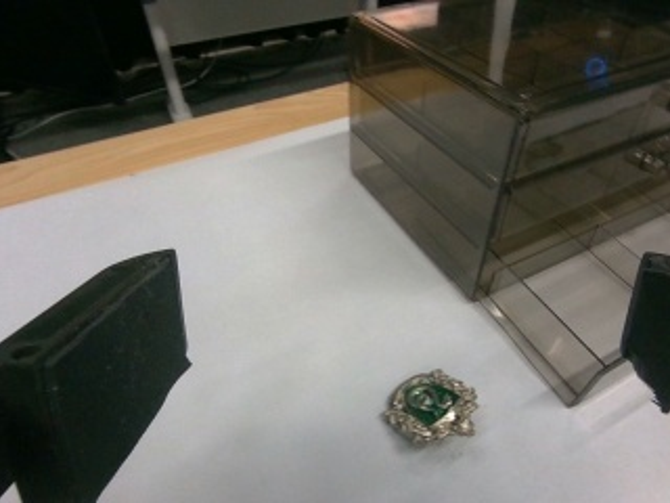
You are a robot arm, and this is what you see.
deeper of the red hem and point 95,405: no red hem in view
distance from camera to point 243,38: 189cm
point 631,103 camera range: 19cm
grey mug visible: N
